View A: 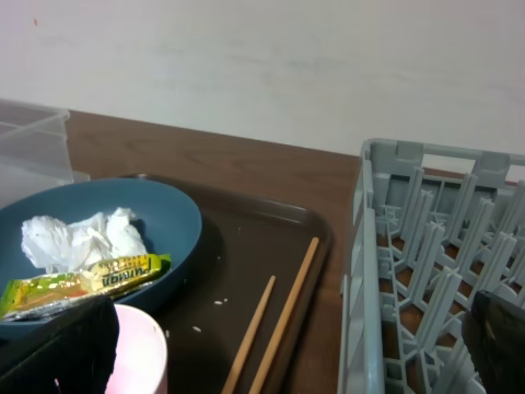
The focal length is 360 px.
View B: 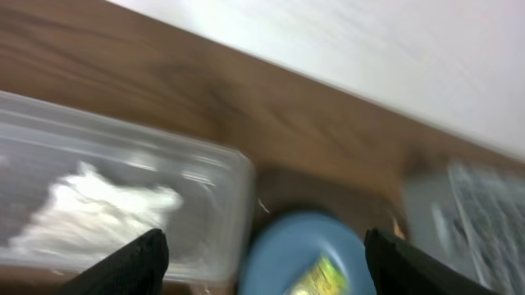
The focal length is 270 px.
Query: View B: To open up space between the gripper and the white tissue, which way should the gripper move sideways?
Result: Right.
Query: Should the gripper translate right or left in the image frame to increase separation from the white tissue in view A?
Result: Right.
